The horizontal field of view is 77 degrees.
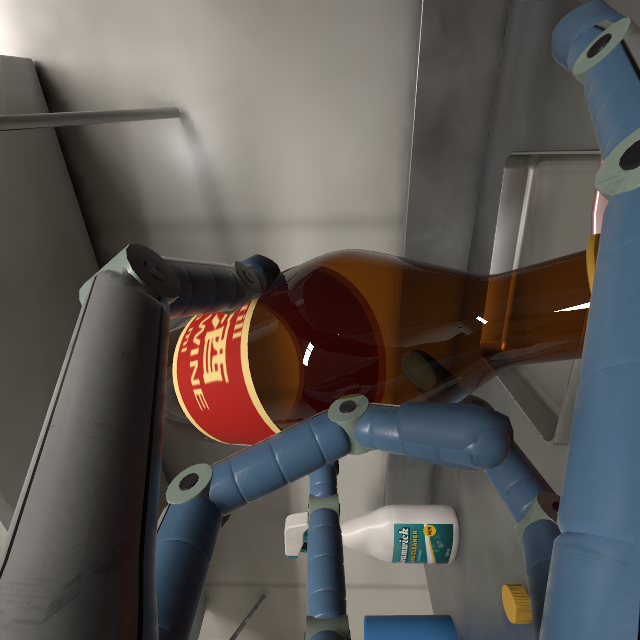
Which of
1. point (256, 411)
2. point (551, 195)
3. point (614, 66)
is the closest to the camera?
point (614, 66)

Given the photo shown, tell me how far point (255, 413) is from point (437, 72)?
0.453 m

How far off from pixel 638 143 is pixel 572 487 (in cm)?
5.1

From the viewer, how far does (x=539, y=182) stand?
352 millimetres

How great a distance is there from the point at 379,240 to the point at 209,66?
0.294 m

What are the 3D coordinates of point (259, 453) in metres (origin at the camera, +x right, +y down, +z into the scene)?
(-0.017, 0.037, 0.111)

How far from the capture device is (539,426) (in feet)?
1.019

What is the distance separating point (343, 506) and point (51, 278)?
67.8 centimetres

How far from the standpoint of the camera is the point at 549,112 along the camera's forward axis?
1.116ft

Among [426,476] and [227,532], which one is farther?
[227,532]

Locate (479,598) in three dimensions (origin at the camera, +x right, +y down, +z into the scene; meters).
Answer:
(0.208, 0.363, 0.525)

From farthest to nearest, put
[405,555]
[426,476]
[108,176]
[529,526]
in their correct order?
[426,476], [405,555], [108,176], [529,526]

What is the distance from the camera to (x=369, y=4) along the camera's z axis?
43.3 centimetres

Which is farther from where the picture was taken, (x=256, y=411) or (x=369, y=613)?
(x=369, y=613)

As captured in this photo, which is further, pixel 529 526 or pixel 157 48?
pixel 157 48

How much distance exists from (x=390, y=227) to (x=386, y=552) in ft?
1.599

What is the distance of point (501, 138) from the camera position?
0.438 meters

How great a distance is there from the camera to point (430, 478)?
0.763 metres

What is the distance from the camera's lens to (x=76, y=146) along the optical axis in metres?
0.512

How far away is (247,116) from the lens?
489 millimetres

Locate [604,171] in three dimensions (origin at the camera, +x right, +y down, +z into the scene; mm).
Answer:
(45, -23, 63)

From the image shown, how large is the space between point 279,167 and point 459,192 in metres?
0.230

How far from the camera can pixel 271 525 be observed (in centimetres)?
88.1
